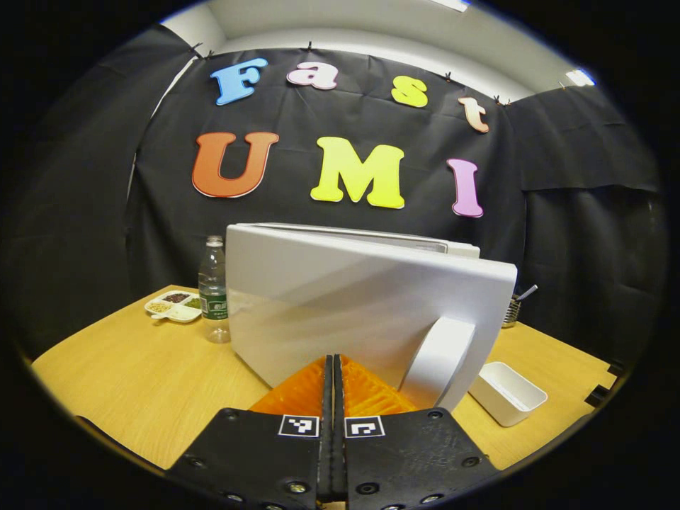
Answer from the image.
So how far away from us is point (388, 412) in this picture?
7.7 cm
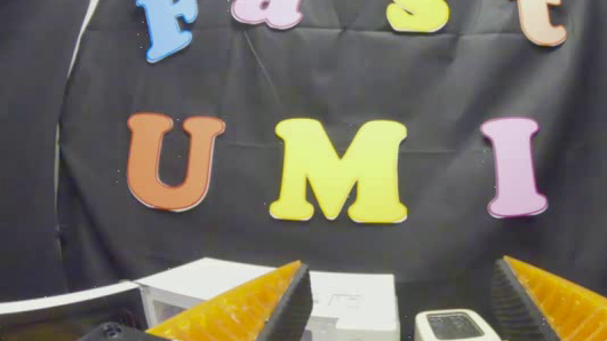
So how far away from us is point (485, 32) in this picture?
92.8 cm
